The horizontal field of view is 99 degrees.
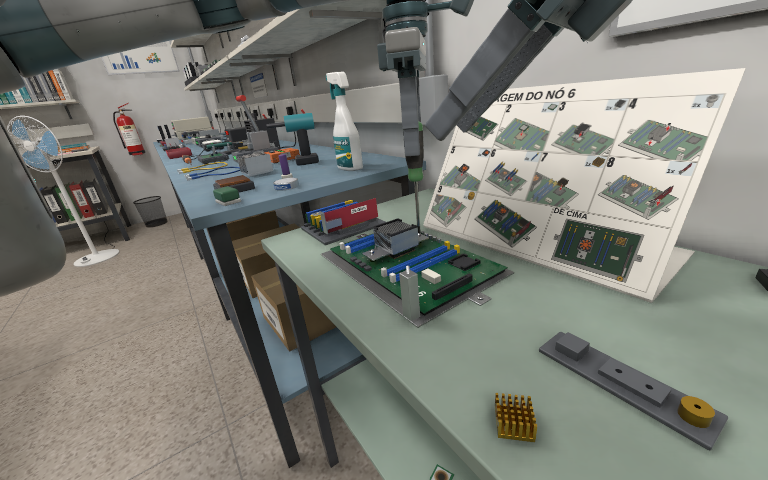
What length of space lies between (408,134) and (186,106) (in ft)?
13.772

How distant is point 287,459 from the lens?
3.477ft

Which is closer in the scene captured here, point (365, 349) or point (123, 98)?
point (365, 349)

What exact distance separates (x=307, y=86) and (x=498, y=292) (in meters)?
1.427

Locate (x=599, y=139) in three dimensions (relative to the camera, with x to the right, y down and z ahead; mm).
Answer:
(328, -153, 503)

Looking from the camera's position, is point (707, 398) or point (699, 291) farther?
point (699, 291)

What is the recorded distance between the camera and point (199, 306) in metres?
2.038

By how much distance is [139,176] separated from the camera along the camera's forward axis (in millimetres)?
3713

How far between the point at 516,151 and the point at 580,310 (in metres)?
0.306

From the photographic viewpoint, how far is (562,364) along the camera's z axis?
348mm

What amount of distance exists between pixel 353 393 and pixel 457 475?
327mm

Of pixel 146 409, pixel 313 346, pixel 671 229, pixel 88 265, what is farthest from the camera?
pixel 88 265

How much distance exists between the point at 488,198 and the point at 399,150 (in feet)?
1.833

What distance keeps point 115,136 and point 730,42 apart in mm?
4584

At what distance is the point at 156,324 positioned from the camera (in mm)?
1906

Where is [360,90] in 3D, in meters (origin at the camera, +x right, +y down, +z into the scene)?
(-0.079, -0.503, 1.112)

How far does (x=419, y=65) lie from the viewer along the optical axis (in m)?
0.461

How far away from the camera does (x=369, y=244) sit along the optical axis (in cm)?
64.7

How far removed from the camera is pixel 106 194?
3.101 meters

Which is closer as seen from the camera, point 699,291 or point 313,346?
point 699,291

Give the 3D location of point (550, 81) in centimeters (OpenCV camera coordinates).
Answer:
(32.8, -31.2, 65.0)

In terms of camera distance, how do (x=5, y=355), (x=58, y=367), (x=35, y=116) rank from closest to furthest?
(x=58, y=367) → (x=5, y=355) → (x=35, y=116)

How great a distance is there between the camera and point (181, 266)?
260.7 cm
